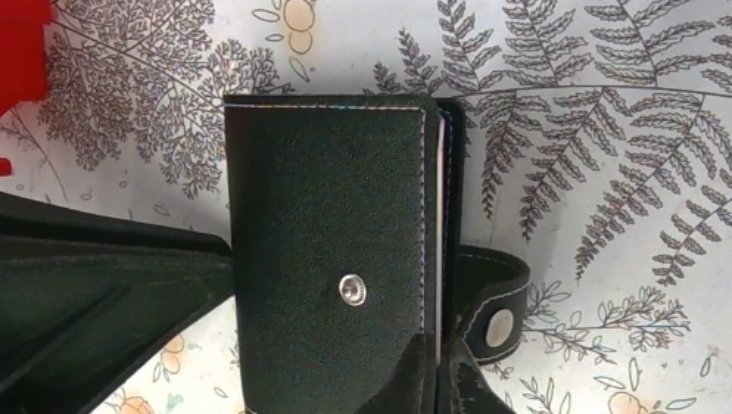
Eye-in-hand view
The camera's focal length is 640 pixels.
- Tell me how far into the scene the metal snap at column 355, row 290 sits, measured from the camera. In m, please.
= 0.174
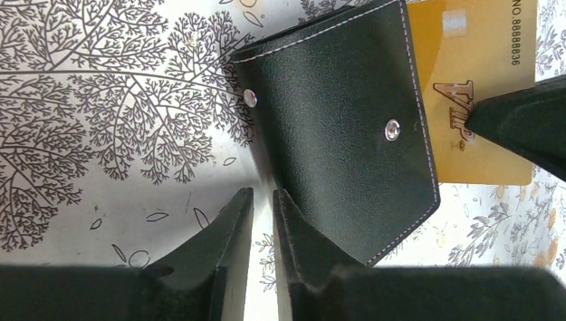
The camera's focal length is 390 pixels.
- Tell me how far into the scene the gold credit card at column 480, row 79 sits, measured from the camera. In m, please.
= 0.161
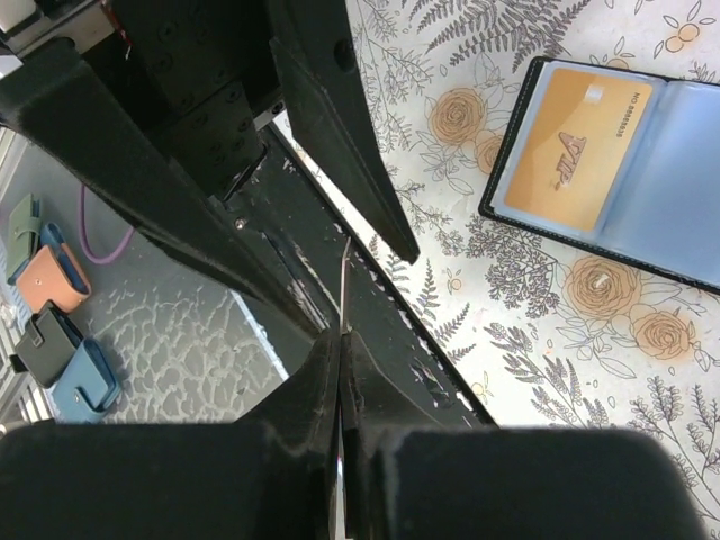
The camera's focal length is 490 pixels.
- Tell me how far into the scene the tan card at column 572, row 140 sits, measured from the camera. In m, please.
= 0.288
